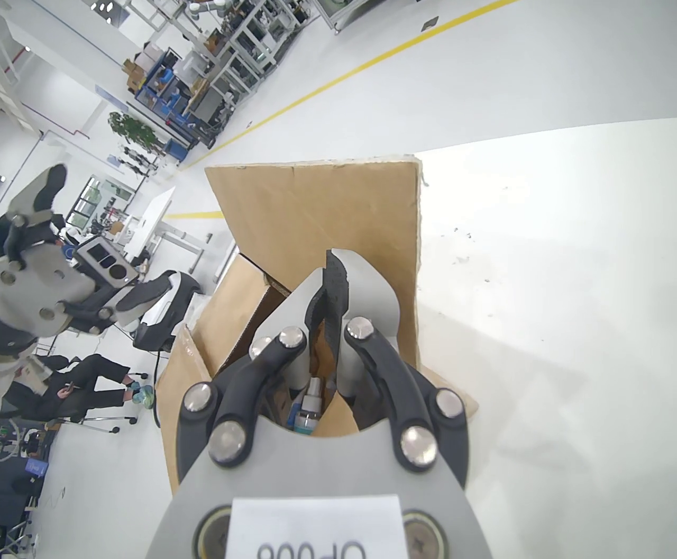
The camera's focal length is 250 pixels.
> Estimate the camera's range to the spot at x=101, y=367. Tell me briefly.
Close to 182.8 cm.
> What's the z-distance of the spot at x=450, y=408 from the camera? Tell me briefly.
That's 6.5 cm.
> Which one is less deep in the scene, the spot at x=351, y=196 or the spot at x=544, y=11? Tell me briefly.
The spot at x=351, y=196 is in front.
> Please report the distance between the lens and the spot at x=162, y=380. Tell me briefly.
The depth is 33.2 cm.
